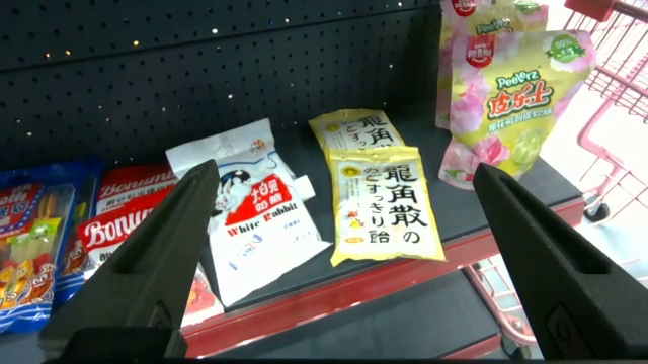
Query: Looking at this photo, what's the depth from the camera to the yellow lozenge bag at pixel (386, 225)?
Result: It's about 0.399 meters away.
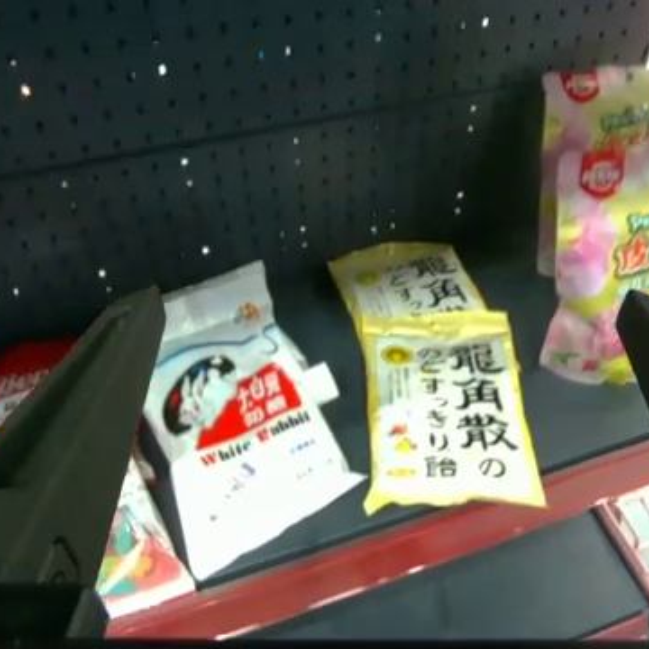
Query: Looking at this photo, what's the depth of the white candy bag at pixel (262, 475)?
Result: It's about 0.428 meters away.
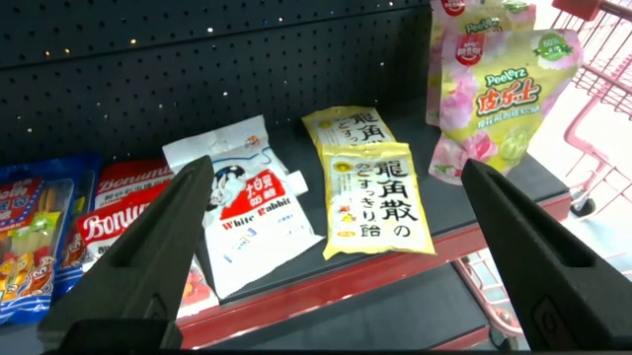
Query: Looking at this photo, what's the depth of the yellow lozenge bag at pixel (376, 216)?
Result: It's about 0.403 meters away.
